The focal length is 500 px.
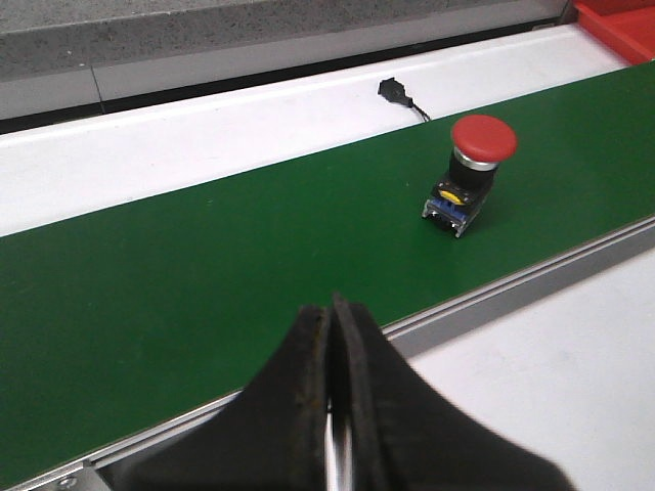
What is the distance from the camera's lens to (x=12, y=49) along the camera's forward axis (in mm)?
402

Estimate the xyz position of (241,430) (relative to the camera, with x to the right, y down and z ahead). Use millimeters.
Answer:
(-11, 27, 66)

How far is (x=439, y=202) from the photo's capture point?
0.319 metres

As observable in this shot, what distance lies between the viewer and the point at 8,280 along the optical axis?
289mm

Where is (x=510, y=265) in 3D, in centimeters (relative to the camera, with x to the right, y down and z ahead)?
(11.7, 2.7, 32.5)

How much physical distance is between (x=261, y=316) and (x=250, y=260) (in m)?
0.040

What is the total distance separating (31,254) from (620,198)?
40.2cm

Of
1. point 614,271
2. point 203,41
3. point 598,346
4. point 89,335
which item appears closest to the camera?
point 89,335

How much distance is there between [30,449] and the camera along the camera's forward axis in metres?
0.233

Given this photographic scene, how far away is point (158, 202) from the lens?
1.094 feet

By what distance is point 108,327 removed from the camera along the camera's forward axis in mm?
276

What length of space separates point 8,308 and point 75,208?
0.148 metres

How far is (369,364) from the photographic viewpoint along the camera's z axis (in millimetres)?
85

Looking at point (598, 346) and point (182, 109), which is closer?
point (598, 346)

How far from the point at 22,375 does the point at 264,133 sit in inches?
11.79

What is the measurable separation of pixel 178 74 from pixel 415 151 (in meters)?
0.253

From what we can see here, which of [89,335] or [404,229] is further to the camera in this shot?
[404,229]

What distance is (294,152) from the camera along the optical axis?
0.475 metres

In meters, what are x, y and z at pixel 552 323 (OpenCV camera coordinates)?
(0.169, 0.076, 0.382)

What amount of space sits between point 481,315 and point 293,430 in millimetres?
324

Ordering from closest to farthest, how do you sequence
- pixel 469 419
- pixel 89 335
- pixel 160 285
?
1. pixel 469 419
2. pixel 89 335
3. pixel 160 285

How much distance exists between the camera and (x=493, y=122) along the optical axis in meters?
0.288

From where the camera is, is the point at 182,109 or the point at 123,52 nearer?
the point at 123,52
